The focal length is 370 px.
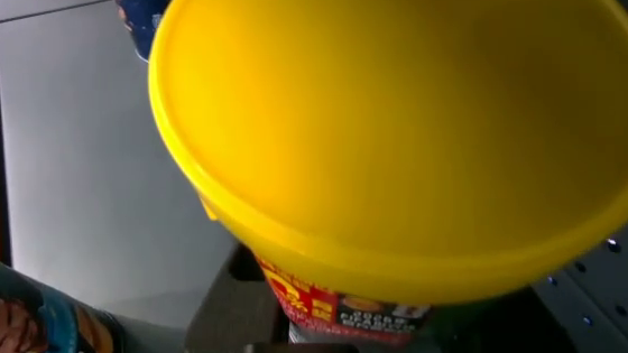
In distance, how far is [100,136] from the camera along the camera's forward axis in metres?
0.31

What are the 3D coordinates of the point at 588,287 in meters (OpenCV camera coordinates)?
(0.134, 0.054, 0.171)

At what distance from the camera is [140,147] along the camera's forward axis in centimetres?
29.8

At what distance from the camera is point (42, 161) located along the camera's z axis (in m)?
0.29

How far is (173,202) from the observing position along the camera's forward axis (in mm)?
267

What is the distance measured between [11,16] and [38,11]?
25mm

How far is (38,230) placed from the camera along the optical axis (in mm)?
254

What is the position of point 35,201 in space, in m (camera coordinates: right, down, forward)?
(-0.199, 0.018, 0.267)

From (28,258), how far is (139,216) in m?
0.07

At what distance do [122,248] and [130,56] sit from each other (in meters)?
0.21

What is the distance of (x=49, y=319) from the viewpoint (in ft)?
0.50

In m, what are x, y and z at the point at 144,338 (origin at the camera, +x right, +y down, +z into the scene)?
(-0.097, 0.094, 0.211)

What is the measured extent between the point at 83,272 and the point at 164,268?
0.165 ft

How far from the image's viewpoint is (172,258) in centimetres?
24.1

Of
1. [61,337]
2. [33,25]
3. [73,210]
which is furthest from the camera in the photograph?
[33,25]

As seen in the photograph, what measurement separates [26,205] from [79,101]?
0.11 metres

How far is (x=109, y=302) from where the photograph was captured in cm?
22.4

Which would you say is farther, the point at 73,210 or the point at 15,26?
the point at 15,26

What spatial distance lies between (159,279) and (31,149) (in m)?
0.17

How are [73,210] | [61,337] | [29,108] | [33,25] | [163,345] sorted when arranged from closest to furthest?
[61,337], [163,345], [73,210], [29,108], [33,25]

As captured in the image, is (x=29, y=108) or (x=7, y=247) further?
(x=29, y=108)

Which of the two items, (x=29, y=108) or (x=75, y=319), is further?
(x=29, y=108)

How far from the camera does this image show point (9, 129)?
1.014 feet
